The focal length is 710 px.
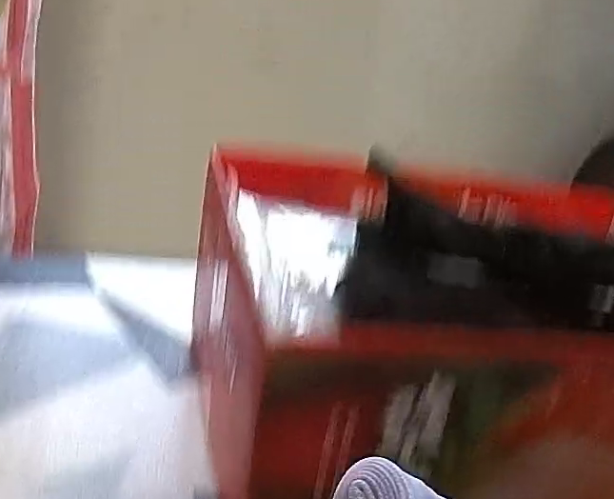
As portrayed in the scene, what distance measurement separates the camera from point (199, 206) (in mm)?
1768

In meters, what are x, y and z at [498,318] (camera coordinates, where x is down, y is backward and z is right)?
(0.032, -0.334, 0.092)

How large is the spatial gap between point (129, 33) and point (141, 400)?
1335 mm

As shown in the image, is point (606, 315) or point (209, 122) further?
point (209, 122)

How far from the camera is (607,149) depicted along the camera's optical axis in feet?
5.408

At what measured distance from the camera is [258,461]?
0.256 m

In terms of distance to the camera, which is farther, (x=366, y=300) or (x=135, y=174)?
(x=135, y=174)

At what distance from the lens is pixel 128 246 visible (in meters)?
1.774

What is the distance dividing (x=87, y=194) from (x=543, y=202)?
4.611ft

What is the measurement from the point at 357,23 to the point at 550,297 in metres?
1.392

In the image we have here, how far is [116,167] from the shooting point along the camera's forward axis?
1.686 metres

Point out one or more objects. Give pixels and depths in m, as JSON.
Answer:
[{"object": "red box", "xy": [490, 391], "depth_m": 0.264}]

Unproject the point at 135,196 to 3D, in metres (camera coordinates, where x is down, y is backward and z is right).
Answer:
(-0.138, -1.728, -0.423)

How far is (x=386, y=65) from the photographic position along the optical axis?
169.6 centimetres

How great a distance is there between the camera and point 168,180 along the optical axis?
1.728 metres

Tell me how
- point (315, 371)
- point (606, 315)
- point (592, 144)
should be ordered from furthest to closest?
point (592, 144), point (606, 315), point (315, 371)

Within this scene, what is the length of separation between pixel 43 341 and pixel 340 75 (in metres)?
1.360

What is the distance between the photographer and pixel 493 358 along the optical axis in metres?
0.258
